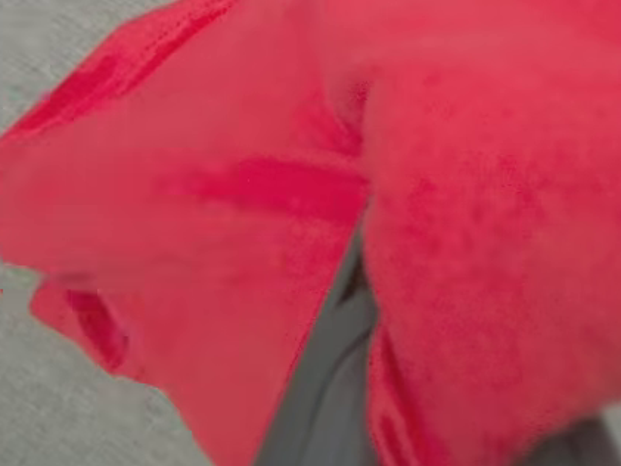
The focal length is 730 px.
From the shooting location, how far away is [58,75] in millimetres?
243

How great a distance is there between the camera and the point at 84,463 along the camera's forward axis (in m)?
0.24

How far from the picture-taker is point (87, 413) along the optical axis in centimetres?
23.8

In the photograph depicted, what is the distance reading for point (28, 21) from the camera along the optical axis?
0.24 meters

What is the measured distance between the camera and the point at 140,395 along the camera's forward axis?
0.24 metres

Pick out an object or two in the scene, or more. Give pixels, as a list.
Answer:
- garment (518, 161)

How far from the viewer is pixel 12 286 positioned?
9.51 inches
